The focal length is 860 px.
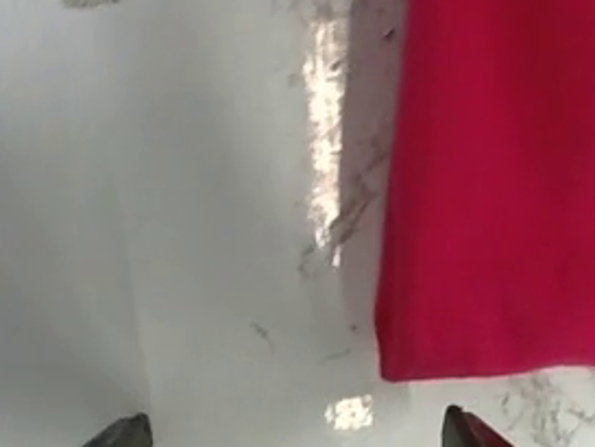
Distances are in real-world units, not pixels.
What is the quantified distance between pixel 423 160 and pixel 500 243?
0.021 metres

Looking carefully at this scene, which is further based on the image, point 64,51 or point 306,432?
point 306,432

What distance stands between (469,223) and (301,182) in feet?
0.100

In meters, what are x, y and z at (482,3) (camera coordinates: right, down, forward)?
(0.030, -0.035, 0.141)

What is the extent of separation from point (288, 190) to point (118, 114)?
0.030 meters

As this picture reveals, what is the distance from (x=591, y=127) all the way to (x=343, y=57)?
0.146 ft

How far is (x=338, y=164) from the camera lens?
0.146 meters

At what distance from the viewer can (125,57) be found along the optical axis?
0.439 feet

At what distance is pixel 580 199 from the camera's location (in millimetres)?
152

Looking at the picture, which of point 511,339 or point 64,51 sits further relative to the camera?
point 511,339

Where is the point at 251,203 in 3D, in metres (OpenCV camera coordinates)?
(-0.008, -0.003, 0.144)

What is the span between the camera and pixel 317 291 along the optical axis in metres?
0.151

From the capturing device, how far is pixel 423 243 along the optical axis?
0.491 ft

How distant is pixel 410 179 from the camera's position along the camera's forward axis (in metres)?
0.147

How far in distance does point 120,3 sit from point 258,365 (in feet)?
0.210

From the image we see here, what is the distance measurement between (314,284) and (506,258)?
0.035 meters

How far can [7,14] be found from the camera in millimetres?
128

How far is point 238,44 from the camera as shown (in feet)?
0.451

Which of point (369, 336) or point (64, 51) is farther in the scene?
point (369, 336)

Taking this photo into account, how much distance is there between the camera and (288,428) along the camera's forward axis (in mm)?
156

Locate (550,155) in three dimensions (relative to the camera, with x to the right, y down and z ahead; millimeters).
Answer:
(44, -11, 150)
